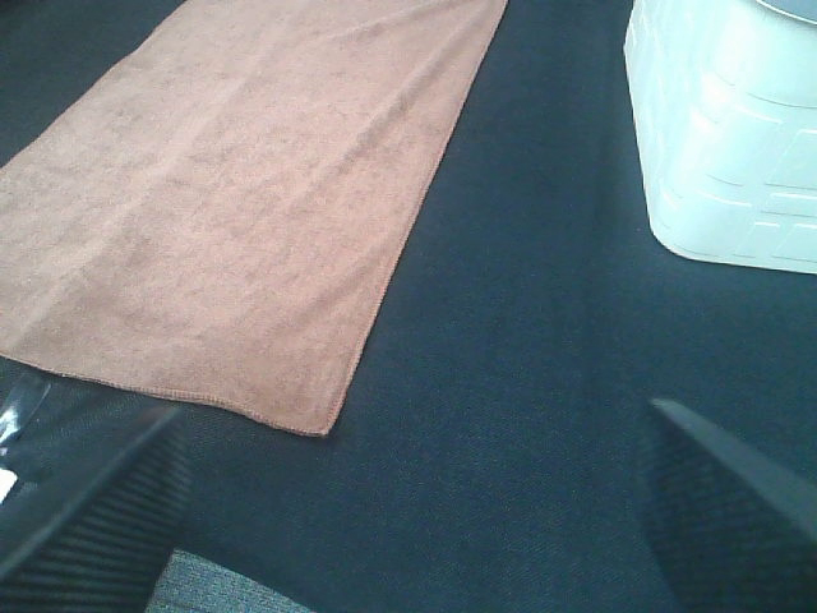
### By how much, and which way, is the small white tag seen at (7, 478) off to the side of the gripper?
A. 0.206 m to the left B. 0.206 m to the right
A

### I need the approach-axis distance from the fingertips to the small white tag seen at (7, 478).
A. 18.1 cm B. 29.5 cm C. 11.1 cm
A

